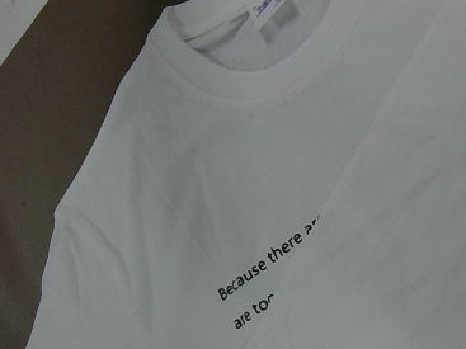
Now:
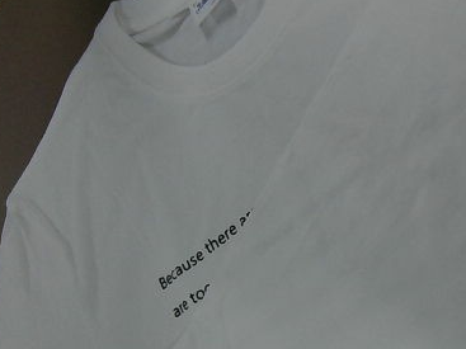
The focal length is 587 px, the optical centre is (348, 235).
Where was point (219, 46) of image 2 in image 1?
[280, 50]
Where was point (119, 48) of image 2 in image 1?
[173, 55]
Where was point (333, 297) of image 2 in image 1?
[409, 306]
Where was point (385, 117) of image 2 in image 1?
[462, 119]
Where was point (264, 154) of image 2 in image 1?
[331, 159]
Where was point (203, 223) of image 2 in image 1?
[266, 232]
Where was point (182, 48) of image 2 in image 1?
[240, 54]
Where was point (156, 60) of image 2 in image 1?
[213, 66]
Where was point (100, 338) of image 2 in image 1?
out of view
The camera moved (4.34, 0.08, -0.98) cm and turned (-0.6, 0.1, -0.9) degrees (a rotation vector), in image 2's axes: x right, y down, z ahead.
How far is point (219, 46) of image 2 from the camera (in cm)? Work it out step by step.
Same point in image 1: (280, 50)
Lens distortion: small
Corrected for the turn = (280, 50) rotated by (0.6, -0.1, 0.9) degrees = (282, 42)
Shift in x = 282 - 219 = 63 px
Pixels from centre = 282 - 348 = -66 px
Depth = (focal length * move right - pixels from centre * move ahead) / shift = (587 * 4.34 - (-66) * (-0.98)) / 63 = (2547.58 - 64.68) / 63 = 2482.9 / 63 = 39.4 cm
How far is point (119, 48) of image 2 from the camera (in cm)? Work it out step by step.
Same point in image 1: (173, 55)
Lens distortion: small
Corrected for the turn = (173, 55) rotated by (0.6, -0.1, 0.9) degrees = (174, 45)
Shift in x = 174 - 119 = 55 px
Pixels from centre = 174 - 348 = -174 px
Depth = (focal length * move right - pixels from centre * move ahead) / shift = (587 * 4.34 - (-174) * (-0.98)) / 55 = (2547.58 - 170.52) / 55 = 2377.06 / 55 = 43.2 cm
